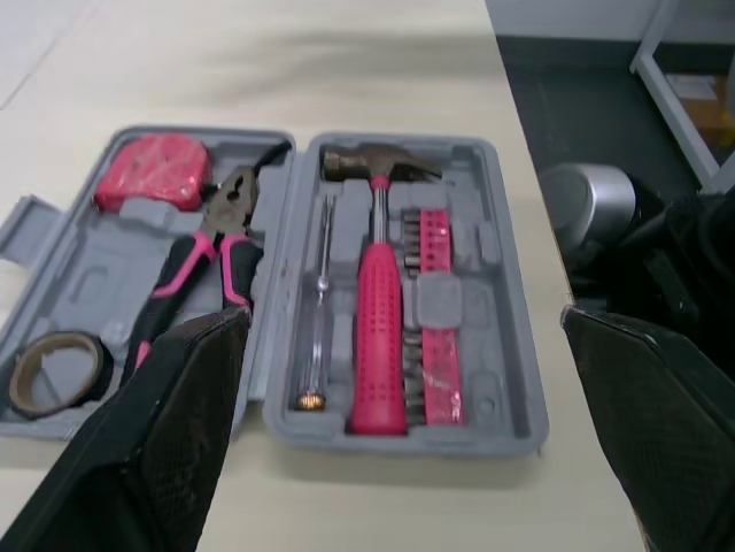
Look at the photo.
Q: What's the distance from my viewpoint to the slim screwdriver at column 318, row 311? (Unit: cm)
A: About 22.5 centimeters from the camera.
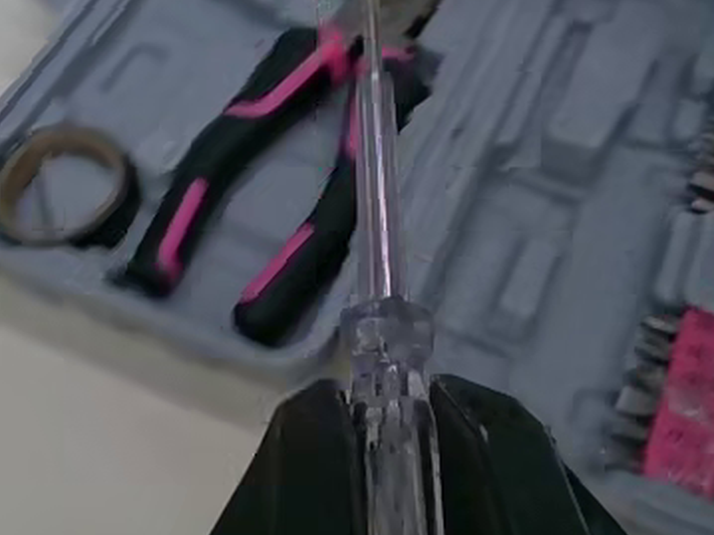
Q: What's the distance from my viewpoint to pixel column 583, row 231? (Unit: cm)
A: About 21.7 centimeters from the camera.
